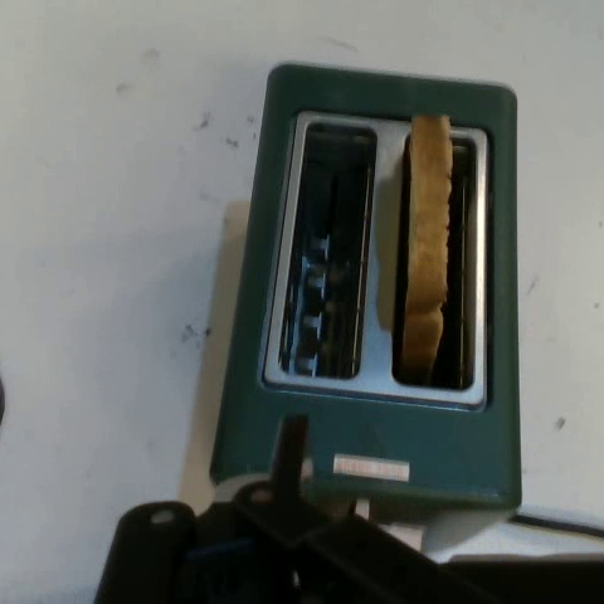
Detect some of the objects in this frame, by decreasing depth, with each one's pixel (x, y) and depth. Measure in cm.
1. green toaster: [316, 327], 41.5 cm
2. bread slice: [430, 144], 30.8 cm

